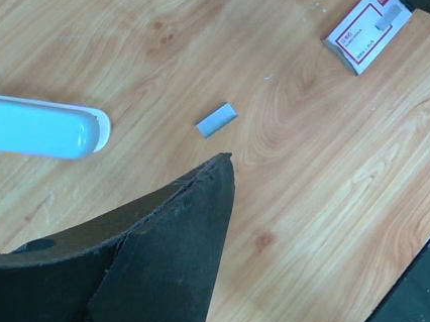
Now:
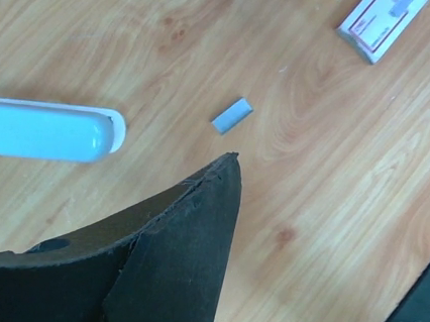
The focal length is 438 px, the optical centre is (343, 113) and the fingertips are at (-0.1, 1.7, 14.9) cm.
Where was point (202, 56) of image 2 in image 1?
[189, 60]
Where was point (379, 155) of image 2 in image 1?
[358, 164]
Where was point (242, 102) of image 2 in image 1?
[226, 107]
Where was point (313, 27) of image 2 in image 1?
[299, 38]
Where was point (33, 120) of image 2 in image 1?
[18, 116]
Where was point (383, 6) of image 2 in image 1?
[369, 20]
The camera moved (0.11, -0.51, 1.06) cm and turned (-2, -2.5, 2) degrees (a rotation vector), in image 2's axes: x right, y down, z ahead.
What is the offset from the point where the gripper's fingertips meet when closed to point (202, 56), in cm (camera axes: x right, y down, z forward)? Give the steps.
Same point in image 1: (189, 60)
Lens distortion: small
With the camera's turn undone = (189, 60) rotated by (2, 2.5, -2) degrees = (208, 50)
Parallax in x = 208 - 202 = 6 px, too small to triangulate
Depth ≈ 30.6 cm
Right of the camera = (x - centre x) * depth / focal length = (202 - 343) * 30.6 / 438 = -9.9 cm
Down from the camera = (y - centre y) * depth / focal length = (56 - 113) * 30.6 / 438 = -4.0 cm
From the fingertips = (right, down, depth) - fingertips = (-9.9, -4.0, 30.6) - (-0.1, 1.7, 14.9) = (-9.8, -5.7, 15.7) cm
Would the fingertips close on that exact spot? no
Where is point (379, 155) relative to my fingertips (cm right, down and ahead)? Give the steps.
Same point in image 1: (358, 164)
Lens distortion: small
With the camera's turn undone = (358, 164) rotated by (2, 2.5, -2) degrees = (379, 148)
Parallax in y = 148 - 155 = -7 px, too small to triangulate
Depth ≈ 34.9 cm
Right of the camera = (x - centre x) * depth / focal length = (379 - 343) * 34.9 / 438 = 2.9 cm
Down from the camera = (y - centre y) * depth / focal length = (155 - 113) * 34.9 / 438 = 3.3 cm
From the fingertips = (right, down, depth) - fingertips = (2.9, 3.3, 34.9) - (-0.1, 1.7, 14.9) = (3.0, 1.6, 20.0) cm
Would the fingertips close on that exact spot? no
